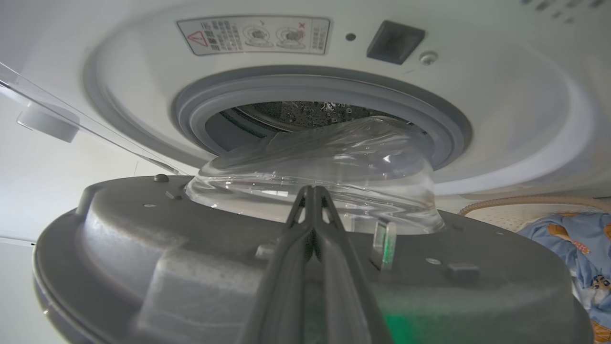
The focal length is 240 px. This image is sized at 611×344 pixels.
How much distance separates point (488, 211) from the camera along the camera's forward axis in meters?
0.346

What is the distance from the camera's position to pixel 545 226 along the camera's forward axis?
319mm
